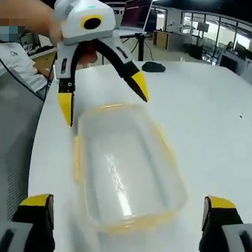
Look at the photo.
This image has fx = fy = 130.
what depth is the computer mouse near <154, 66> at
Use cm.
The computer mouse near <154, 66> sits 51.3 centimeters from the camera.
What is the Euclidean distance between the computer mouse near <154, 66> and pixel <109, 180> (cm)?
The segment joining the computer mouse near <154, 66> and pixel <109, 180> has a length of 48.2 centimeters.
From this vantage point, how far off is pixel <29, 58> (cm)?
The distance between the lens and pixel <29, 58> is 69.3 centimeters.
How far into the scene is pixel <109, 180>, counting from the camera (cm)?
Measured from the camera, pixel <109, 180> is 20.2 centimeters away.
From the camera's point of view, is pixel <153, 30> or pixel <115, 180> farther away?
Of pixel <115, 180> and pixel <153, 30>, the one sitting further away is pixel <153, 30>.
